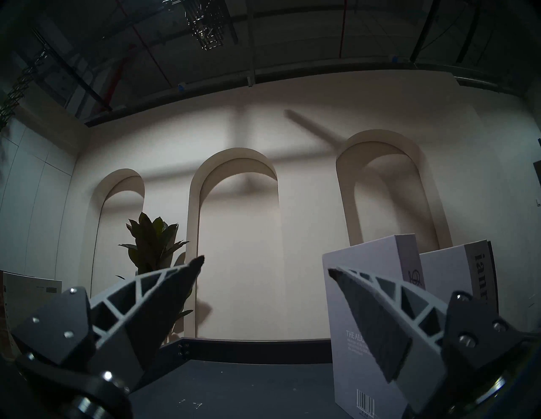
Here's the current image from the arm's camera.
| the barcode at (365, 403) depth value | 8.3 in |
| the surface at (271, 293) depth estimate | 64.5 in |
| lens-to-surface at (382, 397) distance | 7.3 in |
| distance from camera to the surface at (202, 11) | 29.7 in |
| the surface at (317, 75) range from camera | 79.8 in |
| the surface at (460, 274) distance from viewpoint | 7.6 in |
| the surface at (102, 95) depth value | 123.2 in |
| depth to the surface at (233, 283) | 67.4 in |
